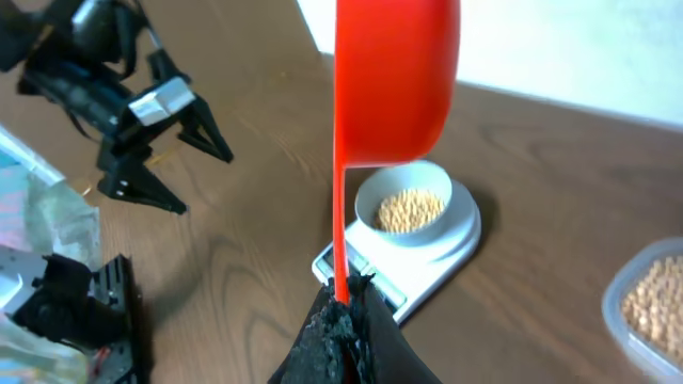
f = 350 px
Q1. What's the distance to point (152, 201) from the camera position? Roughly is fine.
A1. I'd estimate 14 inches.

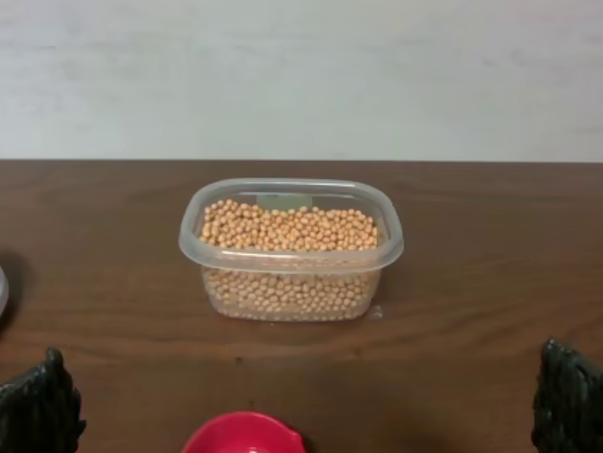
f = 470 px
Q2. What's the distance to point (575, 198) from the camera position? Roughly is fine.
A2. I'd estimate 21 inches.

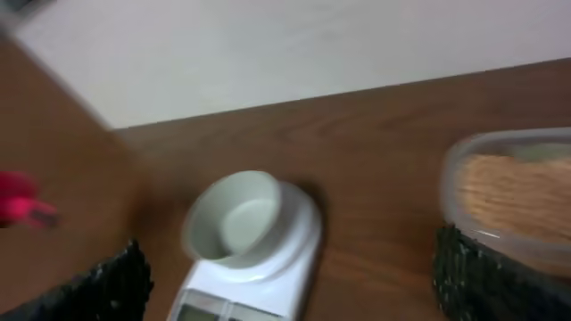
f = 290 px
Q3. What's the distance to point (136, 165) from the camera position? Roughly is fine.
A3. I'd estimate 28 inches.

